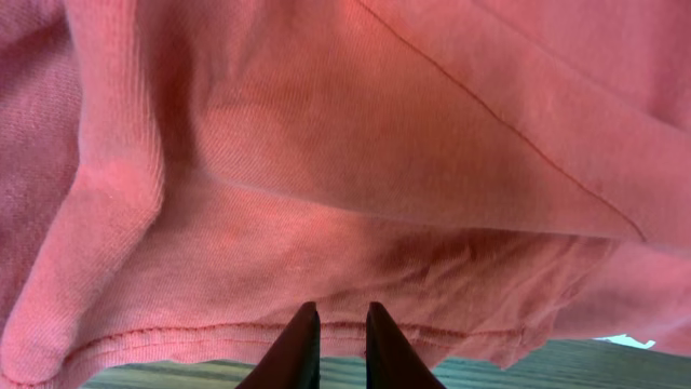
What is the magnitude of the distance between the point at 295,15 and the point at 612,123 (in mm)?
123

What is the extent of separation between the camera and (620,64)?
13.0cm

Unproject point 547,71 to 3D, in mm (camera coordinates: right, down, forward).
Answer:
(70, -43, 121)

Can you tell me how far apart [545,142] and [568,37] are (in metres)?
0.038

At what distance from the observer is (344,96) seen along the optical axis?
0.103 meters

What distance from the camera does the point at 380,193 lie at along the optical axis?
0.108m

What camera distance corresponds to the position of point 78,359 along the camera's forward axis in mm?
101

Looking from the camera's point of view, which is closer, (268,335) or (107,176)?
(107,176)

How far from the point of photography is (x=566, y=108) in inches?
4.89

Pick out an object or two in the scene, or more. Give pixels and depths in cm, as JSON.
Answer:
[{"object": "shirt", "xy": [356, 162], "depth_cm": 10.4}]

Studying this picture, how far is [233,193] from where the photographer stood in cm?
10.6

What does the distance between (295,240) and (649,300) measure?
18.2 centimetres

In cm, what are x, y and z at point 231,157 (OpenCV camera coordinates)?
(-3.1, -1.0, 9.4)

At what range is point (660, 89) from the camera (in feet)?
0.451

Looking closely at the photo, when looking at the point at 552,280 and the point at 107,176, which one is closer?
the point at 107,176

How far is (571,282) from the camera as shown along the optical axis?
0.146 m

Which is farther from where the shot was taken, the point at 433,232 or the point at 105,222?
the point at 433,232

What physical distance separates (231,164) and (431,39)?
0.237 ft
